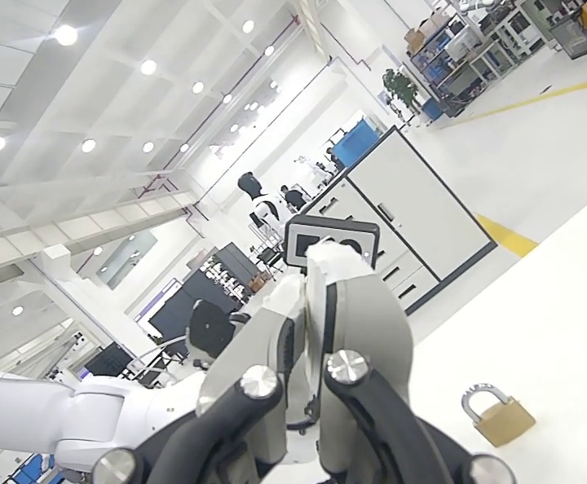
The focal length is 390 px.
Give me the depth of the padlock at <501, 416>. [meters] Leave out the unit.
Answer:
0.333
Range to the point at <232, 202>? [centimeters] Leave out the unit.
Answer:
536.0
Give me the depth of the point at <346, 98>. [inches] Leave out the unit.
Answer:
220.7
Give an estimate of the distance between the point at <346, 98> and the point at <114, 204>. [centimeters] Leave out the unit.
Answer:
356.5
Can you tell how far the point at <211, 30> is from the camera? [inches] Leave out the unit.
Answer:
177.8
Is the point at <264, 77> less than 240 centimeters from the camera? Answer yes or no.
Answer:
No.
